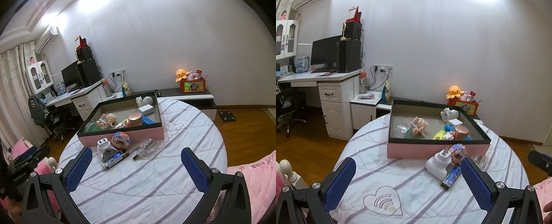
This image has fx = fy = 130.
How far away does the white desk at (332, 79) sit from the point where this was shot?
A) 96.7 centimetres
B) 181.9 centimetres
A) 96.7 centimetres
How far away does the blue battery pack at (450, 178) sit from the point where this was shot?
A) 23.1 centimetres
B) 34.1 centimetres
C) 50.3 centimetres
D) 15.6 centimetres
A) 23.1 centimetres
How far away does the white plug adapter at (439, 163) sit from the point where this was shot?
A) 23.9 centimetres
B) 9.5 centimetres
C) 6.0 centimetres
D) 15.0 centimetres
A) 23.9 centimetres
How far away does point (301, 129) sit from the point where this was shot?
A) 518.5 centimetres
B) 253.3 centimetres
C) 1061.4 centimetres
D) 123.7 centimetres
D) 123.7 centimetres
